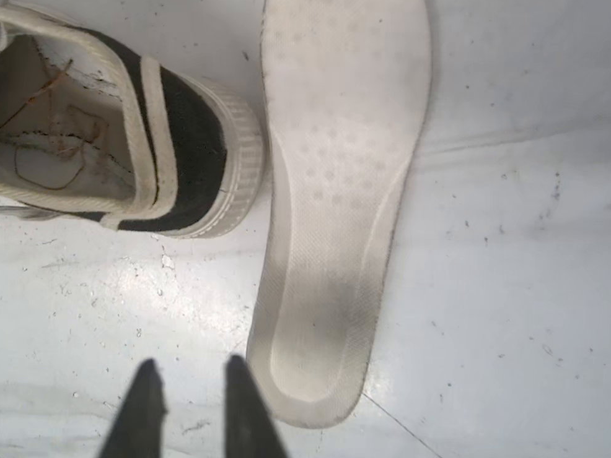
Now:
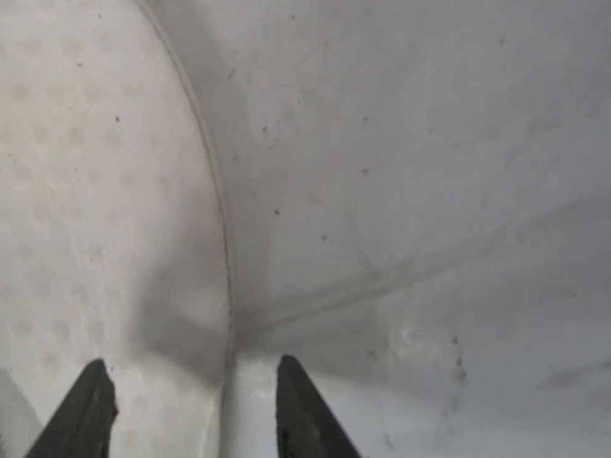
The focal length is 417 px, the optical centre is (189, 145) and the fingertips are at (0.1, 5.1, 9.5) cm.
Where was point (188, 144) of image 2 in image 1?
[421, 37]
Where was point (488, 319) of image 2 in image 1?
[579, 164]
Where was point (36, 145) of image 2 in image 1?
[327, 27]
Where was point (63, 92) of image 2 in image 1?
[353, 2]
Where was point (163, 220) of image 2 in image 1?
[392, 76]
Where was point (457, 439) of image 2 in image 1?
[545, 233]
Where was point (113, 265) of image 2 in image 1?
[352, 99]
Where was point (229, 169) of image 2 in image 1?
[445, 58]
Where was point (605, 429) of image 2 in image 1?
out of view
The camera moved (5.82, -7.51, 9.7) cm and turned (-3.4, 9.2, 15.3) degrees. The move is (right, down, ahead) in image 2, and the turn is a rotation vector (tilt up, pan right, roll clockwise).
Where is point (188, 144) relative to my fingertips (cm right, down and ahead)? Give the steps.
Same point in image 1: (421, 37)
Lens distortion: small, but non-square pixels can throw off triangulation
Depth by eye ≈ 9.3 cm
Right of the camera = (x - centre x) · depth / focal length = (188 - 189) · 9.3 / 417 = 0.0 cm
Down from the camera = (y - centre y) · depth / focal length = (144 - 145) · 9.3 / 417 = 0.0 cm
From the fingertips = (right, down, depth) - fingertips = (0.0, 0.0, 9.3) - (0.1, 5.1, 9.5) = (-0.1, -5.1, -0.2) cm
If I closed now, would that point be between the fingertips? no
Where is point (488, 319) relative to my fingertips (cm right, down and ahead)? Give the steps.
Same point in image 1: (579, 164)
Lens distortion: small
With the camera's turn undone = (579, 164) rotated by (3.4, -9.2, -15.3) degrees = (461, 55)
Disparity in y = 55 - 319 = -264 px
Pixels from centre = 55 - 145 = -90 px
Depth = (focal length · move down - pixels from centre · move ahead) / disparity = (417 · (-7.51) - (-90) · 9.7) / (-264) = (-3131.67 - (-873)) / (-264) = -2258.67 / (-264) = 8.6 cm
Right of the camera ≈ 6.2 cm
Down from the camera ≈ 3.3 cm
From the fingertips = (right, down, depth) - fingertips = (6.2, 3.3, 8.6) - (0.1, 5.1, 9.5) = (6.1, -1.8, -0.9) cm
If I closed now, would that point be between the fingertips? no
